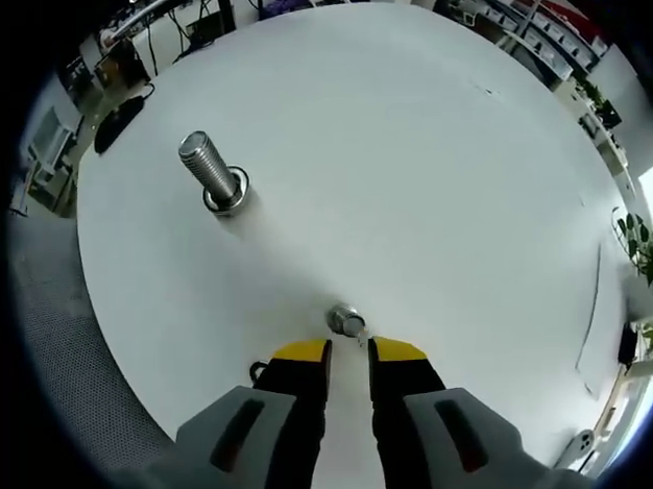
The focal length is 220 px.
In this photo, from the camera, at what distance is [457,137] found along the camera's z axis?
0.176 m

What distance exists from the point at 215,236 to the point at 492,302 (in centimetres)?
21.6

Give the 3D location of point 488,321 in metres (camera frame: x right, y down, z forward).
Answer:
(0.123, 0.060, 0.128)

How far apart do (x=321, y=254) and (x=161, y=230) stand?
137mm

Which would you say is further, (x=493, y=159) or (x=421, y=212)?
(x=493, y=159)

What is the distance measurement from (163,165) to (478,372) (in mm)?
332

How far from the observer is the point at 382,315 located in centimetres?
13.1

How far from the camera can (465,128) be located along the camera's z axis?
7.13 inches

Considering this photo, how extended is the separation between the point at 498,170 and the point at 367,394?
236mm

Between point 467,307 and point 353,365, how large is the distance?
9.2 cm

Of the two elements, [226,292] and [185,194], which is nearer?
[226,292]

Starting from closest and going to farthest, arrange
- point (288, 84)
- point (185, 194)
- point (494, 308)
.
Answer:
point (494, 308), point (185, 194), point (288, 84)

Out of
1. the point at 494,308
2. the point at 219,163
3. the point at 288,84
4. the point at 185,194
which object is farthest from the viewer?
the point at 288,84

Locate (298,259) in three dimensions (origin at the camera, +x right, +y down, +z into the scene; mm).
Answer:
(-18, 9, 141)

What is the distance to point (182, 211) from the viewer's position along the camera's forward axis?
150 mm

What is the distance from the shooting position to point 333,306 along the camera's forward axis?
133 mm

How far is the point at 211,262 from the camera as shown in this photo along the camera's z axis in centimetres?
14.0

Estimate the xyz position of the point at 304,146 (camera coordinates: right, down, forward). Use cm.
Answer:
(-1.9, -7.9, 16.6)

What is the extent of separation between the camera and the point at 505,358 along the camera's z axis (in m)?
0.119

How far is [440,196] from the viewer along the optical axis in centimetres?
15.5

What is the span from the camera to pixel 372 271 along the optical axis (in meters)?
0.139

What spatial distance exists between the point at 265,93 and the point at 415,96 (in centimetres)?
16.5

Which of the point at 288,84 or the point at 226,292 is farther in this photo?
the point at 288,84
